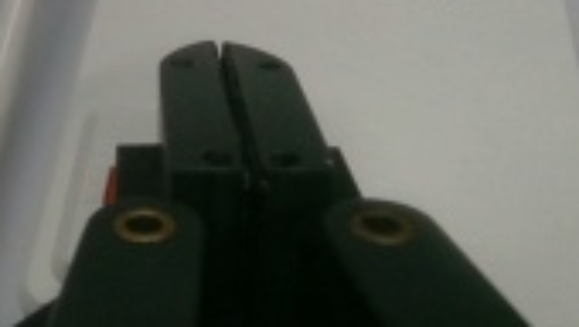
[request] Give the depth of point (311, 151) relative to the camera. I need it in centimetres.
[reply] 8.2 centimetres.
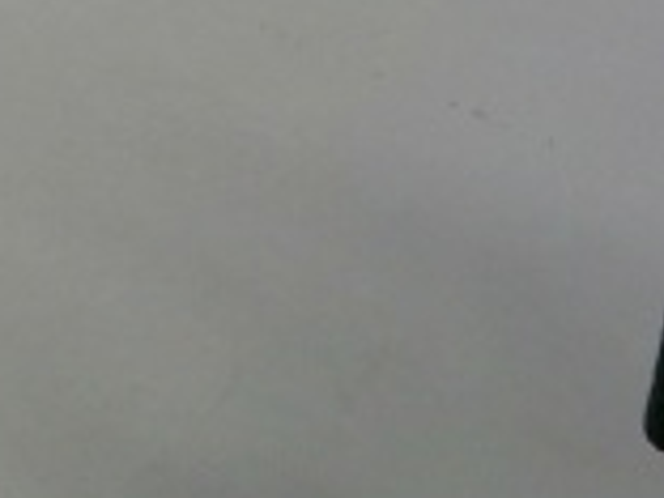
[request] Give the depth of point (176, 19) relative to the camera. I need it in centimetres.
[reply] 20.9 centimetres.
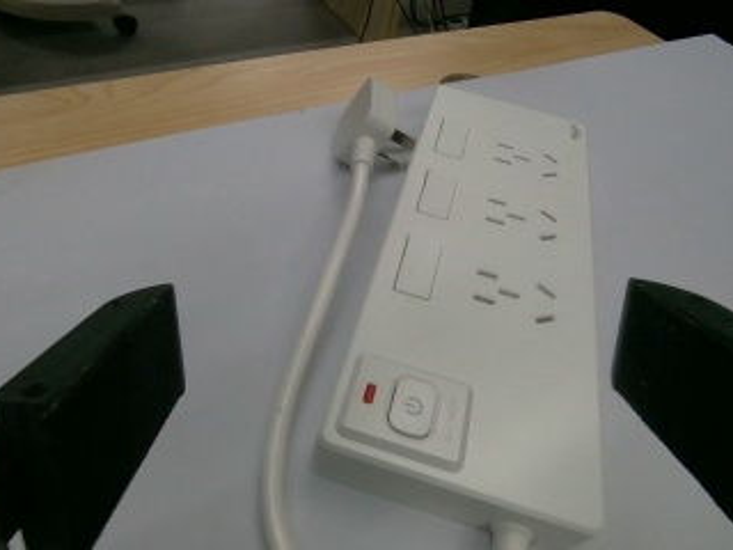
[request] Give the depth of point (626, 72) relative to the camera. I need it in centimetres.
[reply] 38.0 centimetres.
